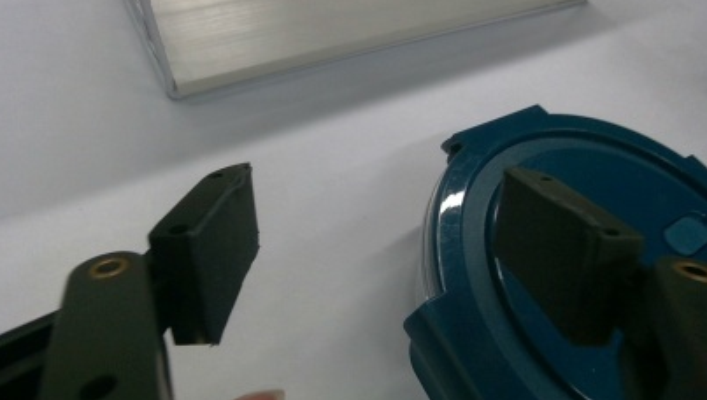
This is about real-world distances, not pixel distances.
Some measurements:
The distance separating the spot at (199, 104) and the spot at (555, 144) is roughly 195 millimeters.
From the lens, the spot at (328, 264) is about 189 millimeters away.
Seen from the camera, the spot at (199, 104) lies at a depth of 228 millimeters.
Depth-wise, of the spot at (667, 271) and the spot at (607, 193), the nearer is the spot at (667, 271).
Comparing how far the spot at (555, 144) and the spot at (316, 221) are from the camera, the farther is the spot at (316, 221).
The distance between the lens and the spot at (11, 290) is 157 millimeters.
